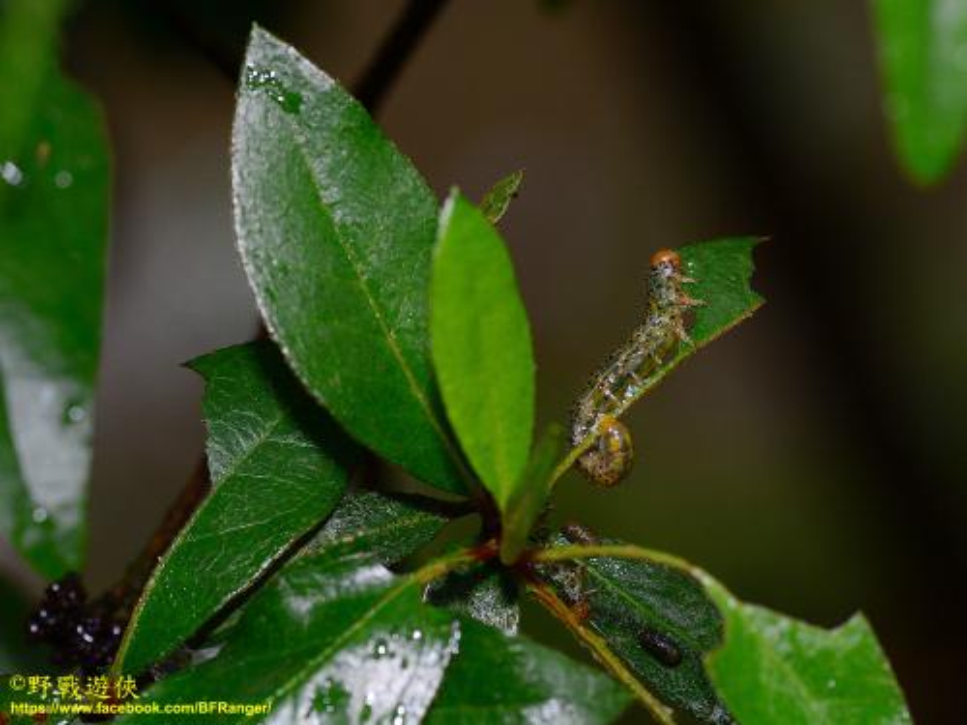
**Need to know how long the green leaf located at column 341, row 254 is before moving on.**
4.0 cm

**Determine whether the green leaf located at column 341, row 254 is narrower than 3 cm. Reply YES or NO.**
YES

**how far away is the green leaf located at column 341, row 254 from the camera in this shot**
15.6 cm

